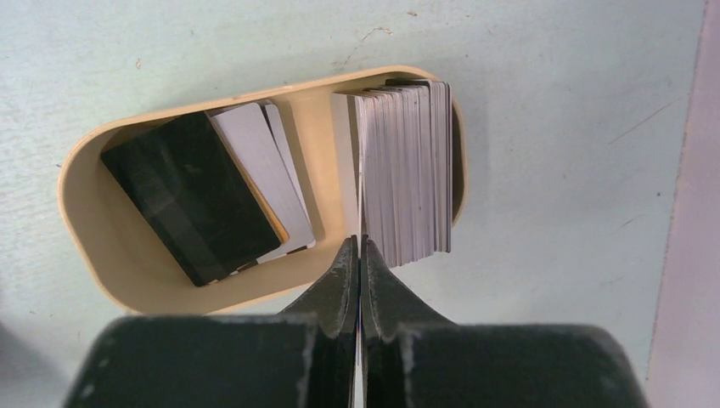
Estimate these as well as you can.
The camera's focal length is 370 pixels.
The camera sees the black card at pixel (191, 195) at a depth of 19.0 cm.
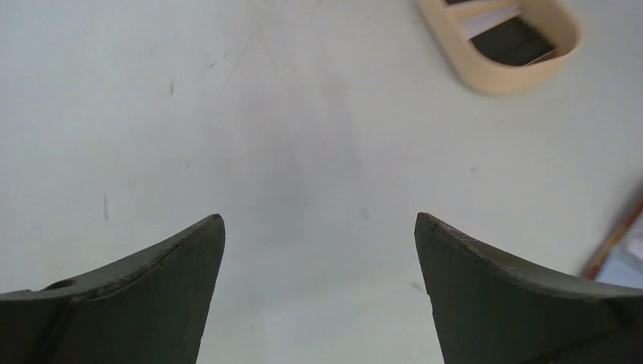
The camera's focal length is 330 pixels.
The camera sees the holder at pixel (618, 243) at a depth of 24.9 cm.
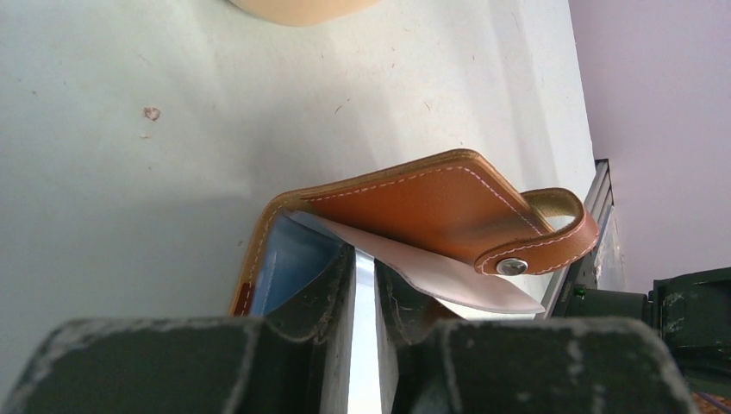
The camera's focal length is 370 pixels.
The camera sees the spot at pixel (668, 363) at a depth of 3.2 cm.
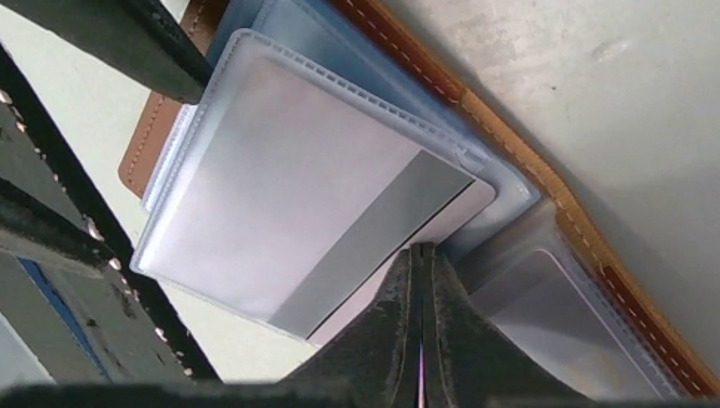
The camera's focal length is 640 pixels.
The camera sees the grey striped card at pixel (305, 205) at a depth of 14.5 cm.
